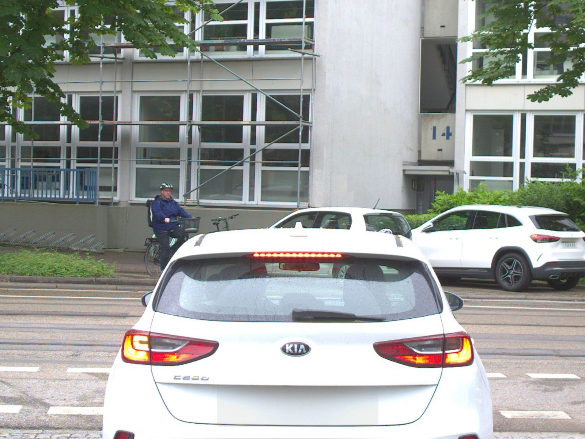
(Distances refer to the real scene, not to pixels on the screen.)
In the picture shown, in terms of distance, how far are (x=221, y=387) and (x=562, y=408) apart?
5.69 metres

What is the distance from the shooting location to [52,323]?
583 inches

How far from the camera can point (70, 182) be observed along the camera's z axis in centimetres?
3546

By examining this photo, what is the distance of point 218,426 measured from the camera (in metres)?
5.29

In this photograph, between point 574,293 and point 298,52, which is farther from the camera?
point 298,52

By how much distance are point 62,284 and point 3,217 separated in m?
12.3

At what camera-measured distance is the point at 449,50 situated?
132 ft

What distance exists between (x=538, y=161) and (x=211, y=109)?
10.0 m

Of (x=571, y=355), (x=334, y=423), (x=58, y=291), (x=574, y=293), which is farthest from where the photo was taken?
(x=574, y=293)

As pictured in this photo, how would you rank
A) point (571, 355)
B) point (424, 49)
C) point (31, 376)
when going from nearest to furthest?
point (31, 376) → point (571, 355) → point (424, 49)

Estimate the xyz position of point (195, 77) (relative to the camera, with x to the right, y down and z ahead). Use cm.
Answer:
(-253, -367, 3256)

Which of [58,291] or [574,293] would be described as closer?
[58,291]

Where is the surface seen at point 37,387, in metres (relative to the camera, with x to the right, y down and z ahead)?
(-2.15, 1.40, 10.50)

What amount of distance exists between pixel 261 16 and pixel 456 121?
861cm

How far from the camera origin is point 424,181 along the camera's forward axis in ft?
124

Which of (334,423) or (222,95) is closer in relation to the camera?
(334,423)

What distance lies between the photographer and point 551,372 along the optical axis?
12.1 meters

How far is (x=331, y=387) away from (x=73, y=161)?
97.3 ft

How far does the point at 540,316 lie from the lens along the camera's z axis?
17.5 metres

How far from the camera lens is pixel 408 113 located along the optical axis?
3643cm

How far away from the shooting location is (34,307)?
16782 mm

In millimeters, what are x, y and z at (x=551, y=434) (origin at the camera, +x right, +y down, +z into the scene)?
(1926, 1586, 9372)

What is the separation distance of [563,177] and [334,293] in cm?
3160
